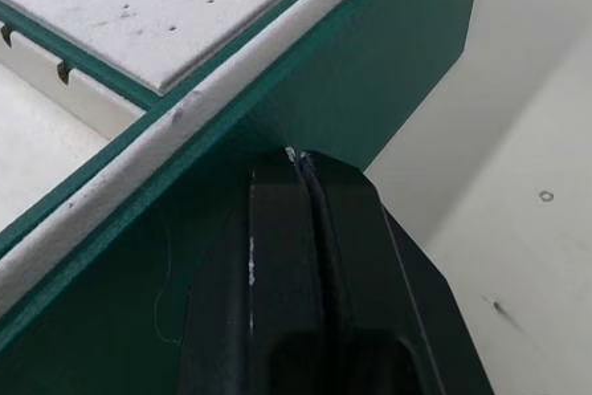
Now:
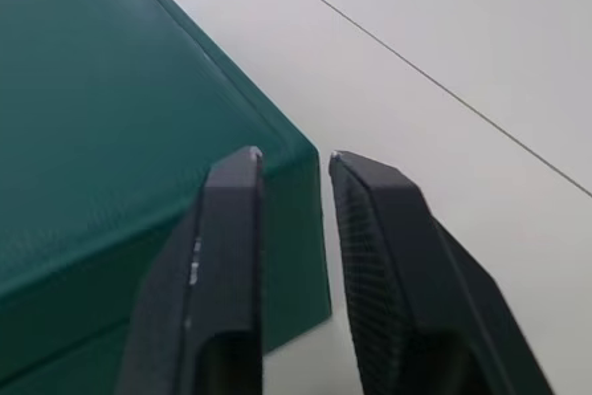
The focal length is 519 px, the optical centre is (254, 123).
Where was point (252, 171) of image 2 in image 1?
on the gripper
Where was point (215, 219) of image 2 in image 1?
on the gripper
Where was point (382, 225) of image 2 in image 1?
on the gripper
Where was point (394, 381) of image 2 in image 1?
on the gripper
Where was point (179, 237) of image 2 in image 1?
on the gripper
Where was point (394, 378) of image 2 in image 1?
on the gripper
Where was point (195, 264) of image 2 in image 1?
on the gripper
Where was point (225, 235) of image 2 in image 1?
on the gripper
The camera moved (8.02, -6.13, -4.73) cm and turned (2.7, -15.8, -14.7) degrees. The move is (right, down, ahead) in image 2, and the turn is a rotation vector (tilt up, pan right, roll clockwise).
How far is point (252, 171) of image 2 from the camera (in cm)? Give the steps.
In image 1: it moves with the camera, so can't triangulate
Depth ≈ 8.3 cm
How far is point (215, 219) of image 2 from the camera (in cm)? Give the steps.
In image 1: it moves with the camera, so can't triangulate
Depth ≈ 7.0 cm
